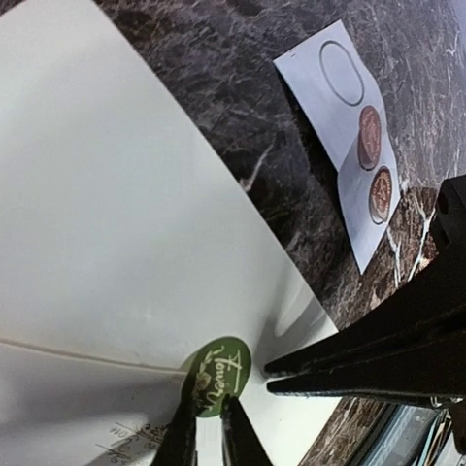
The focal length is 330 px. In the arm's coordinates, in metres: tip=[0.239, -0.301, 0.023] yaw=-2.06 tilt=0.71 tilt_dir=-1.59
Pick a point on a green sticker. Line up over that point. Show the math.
Green sticker: at (220, 369)
Spot straight below the gripper: (197, 401)
Gap right in the image ≈ 0.009 m
Gap up in the image ≈ 0.008 m
Image right, in the arm's axes = (cos(yaw), sin(yaw)) = (cos(-2.06), sin(-2.06)) = (-0.470, -0.883)
Image up, in the arm's axes = (-sin(yaw), cos(yaw)) = (0.883, -0.470)
Move = gap right * image right + gap up * image up = 0.009 * (-0.470, -0.883) + 0.008 * (0.883, -0.470) = (0.003, -0.012) m
Target = tip + move = (0.239, -0.301) + (0.003, -0.012) = (0.242, -0.313) m
Length of the move = sqrt(0.003^2 + (-0.012)^2) = 0.012 m
Lined up already (within 0.02 m)? 0.012 < 0.02, so yes
